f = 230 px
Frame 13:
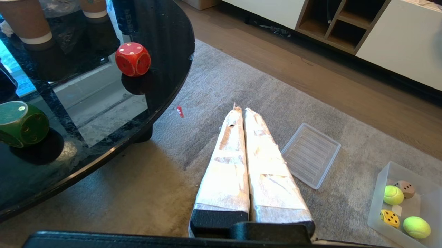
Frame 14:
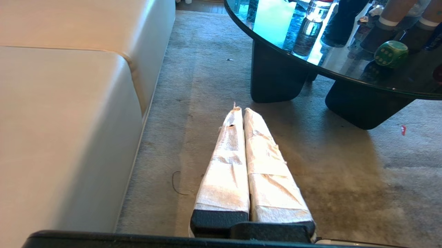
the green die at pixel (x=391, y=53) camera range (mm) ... 528
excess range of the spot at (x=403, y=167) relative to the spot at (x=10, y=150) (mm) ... 562
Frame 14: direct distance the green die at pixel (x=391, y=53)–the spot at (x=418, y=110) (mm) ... 867
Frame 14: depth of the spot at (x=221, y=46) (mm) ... 1369
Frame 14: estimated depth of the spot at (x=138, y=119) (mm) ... 656
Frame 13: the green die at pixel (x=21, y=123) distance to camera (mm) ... 294
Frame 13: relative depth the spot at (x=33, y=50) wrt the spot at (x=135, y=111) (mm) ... 80
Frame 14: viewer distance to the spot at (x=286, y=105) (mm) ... 1083
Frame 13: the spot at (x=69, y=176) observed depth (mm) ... 302
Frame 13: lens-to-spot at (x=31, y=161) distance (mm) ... 308
